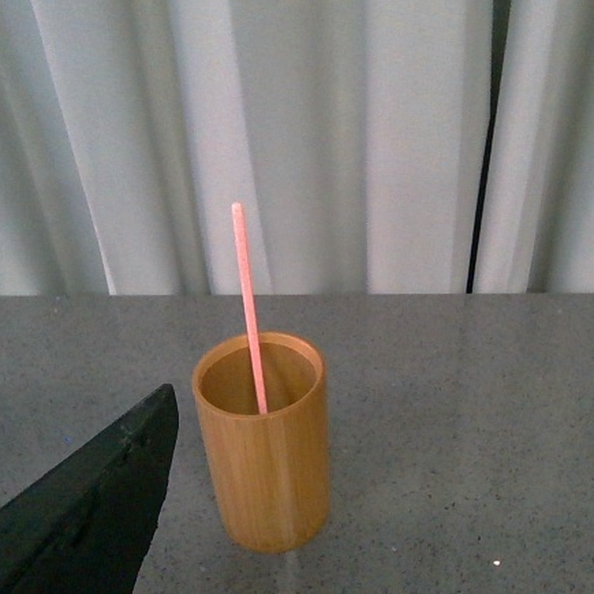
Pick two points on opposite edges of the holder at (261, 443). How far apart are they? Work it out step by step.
Actual size ≈ 7.5 cm
Edge pixels: (206, 444), (327, 440)
Size in the image = √((327 - 206)² + (444 - 440)²) = 121 px
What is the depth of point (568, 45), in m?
0.527
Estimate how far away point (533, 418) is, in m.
0.474
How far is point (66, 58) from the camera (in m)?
0.504
